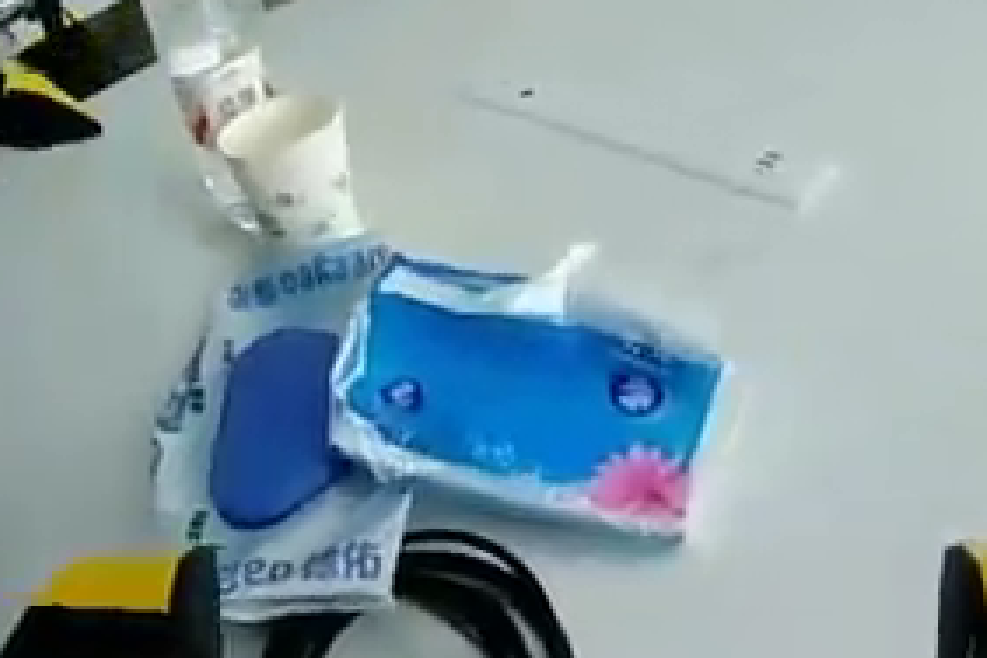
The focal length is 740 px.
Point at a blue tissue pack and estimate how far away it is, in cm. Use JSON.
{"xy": [512, 390], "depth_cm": 26.8}
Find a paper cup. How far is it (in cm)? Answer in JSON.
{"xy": [278, 145], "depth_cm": 40.2}
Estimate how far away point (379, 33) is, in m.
0.750
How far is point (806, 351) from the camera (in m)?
0.323
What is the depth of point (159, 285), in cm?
42.1
